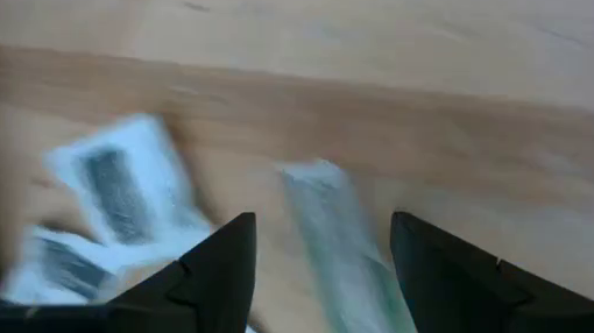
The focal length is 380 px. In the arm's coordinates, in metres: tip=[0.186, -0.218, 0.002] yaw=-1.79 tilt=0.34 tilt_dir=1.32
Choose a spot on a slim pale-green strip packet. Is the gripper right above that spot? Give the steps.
Slim pale-green strip packet: pixel (348, 271)
Where the gripper would land: (327, 214)
Gap right in the image ≈ 0.008 m
Gap up in the image ≈ -0.019 m
Image right, in the arm's axes = (cos(yaw), sin(yaw)) = (cos(-1.79), sin(-1.79)) = (-0.217, -0.976)
Image up, in the arm's axes = (-sin(yaw), cos(yaw)) = (0.976, -0.217)
Move = gap right · image right + gap up · image up = 0.008 · (-0.217, -0.976) + (-0.019) · (0.976, -0.217) = (-0.020, -0.004) m
Goal = tip + move = (0.186, -0.218) + (-0.020, -0.004) = (0.166, -0.222) m
Distance to move = √((-0.020)² + (-0.004)²) = 0.02040 m
Lined up (within 0.02 m)? 0.02040 ≥ 0.02, so no
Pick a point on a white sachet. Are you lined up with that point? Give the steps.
White sachet: pixel (118, 182)
Where the gripper would land: (327, 214)
Gap right in the image ≈ -0.072 m
Gap up in the image ≈ 0.003 m
Image right, in the arm's axes = (cos(yaw), sin(yaw)) = (cos(-1.79), sin(-1.79)) = (-0.217, -0.976)
Image up, in the arm's axes = (-sin(yaw), cos(yaw)) = (0.976, -0.217)
Move = gap right · image right + gap up · image up = -0.072 · (-0.217, -0.976) + 0.003 · (0.976, -0.217) = (0.019, 0.070) m
Goal = tip + move = (0.186, -0.218) + (0.019, 0.070) = (0.205, -0.148) m
Distance to move = √(0.019² + 0.070²) = 0.073 m
Lined up (within 0.02 m)? 0.073 ≥ 0.02, so no
